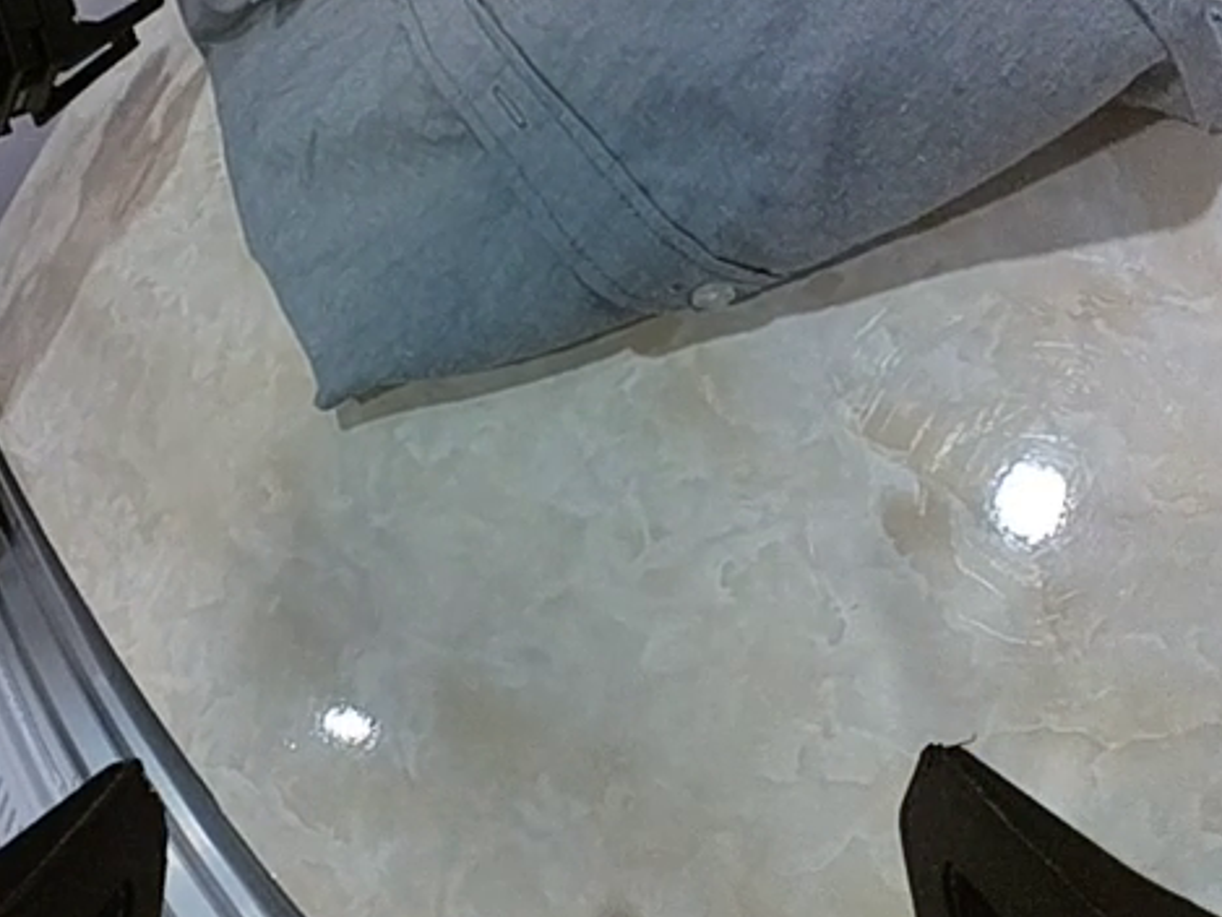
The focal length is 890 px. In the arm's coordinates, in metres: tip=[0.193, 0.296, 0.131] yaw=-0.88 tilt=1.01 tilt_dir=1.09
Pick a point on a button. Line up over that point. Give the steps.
Button: pixel (715, 295)
Going straight down, the gripper lands at: (814, 781)
Gap right in the image ~ -0.007 m
Gap up in the image ~ 0.125 m
Image right, in the arm's axes = (cos(yaw), sin(yaw)) = (cos(-0.88), sin(-0.88)) = (0.637, -0.771)
Image up, in the arm's axes = (-sin(yaw), cos(yaw)) = (0.771, 0.637)
Move = gap right * image right + gap up * image up = -0.007 * (0.637, -0.771) + 0.125 * (0.771, 0.637) = (0.092, 0.085) m
Target = tip + move = (0.193, 0.296) + (0.092, 0.085) = (0.285, 0.381) m
Distance to move = sqrt(0.092**2 + 0.085**2) = 0.125 m
Lined up to begin with (within 0.02 m)? 0.125 >= 0.02, so no
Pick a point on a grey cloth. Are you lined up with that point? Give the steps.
Grey cloth: pixel (577, 56)
Going straight down, the gripper lands at: (814, 781)
Gap right in the image ~ -0.023 m
Gap up in the image ~ 0.190 m
Image right, in the arm's axes = (cos(yaw), sin(yaw)) = (cos(-0.88), sin(-0.88)) = (0.637, -0.771)
Image up, in the arm's axes = (-sin(yaw), cos(yaw)) = (0.771, 0.637)
Move = gap right * image right + gap up * image up = -0.023 * (0.637, -0.771) + 0.190 * (0.771, 0.637) = (0.132, 0.139) m
Target = tip + move = (0.193, 0.296) + (0.132, 0.139) = (0.325, 0.435) m
Distance to move = sqrt(0.132**2 + 0.139**2) = 0.192 m
Lined up (within 0.02 m)? 0.192 >= 0.02, so no
